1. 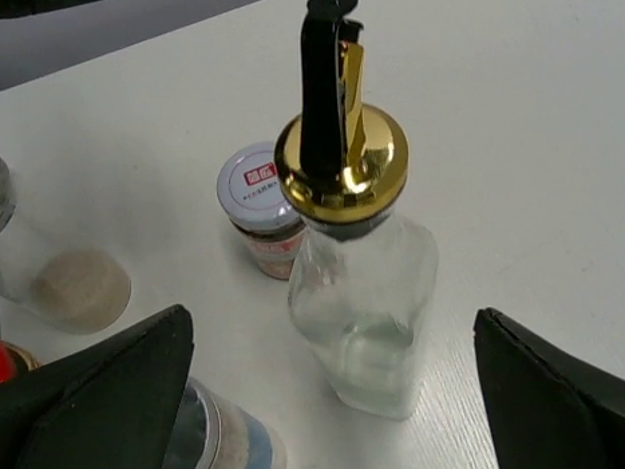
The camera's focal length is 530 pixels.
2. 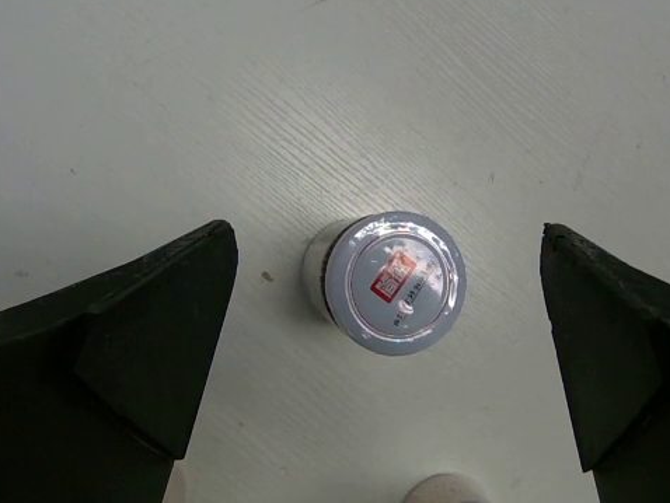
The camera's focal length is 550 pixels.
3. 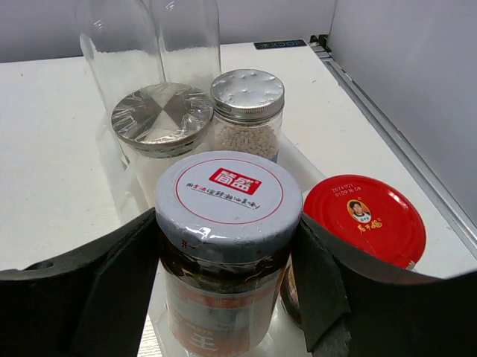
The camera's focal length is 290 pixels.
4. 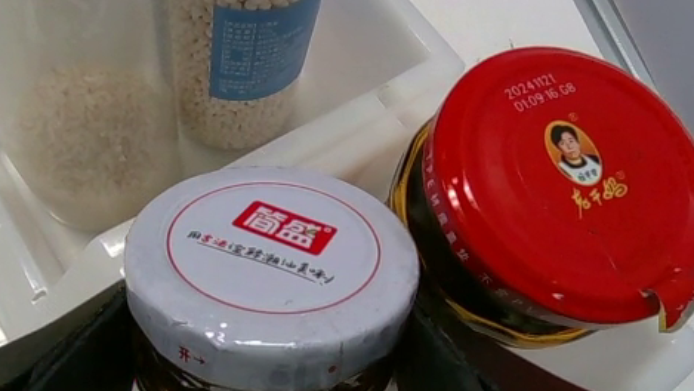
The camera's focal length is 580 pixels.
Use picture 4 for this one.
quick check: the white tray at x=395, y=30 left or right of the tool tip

right

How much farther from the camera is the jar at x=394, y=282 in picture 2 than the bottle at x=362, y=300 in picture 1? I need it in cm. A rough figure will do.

4 cm

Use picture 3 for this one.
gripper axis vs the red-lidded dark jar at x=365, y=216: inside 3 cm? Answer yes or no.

no

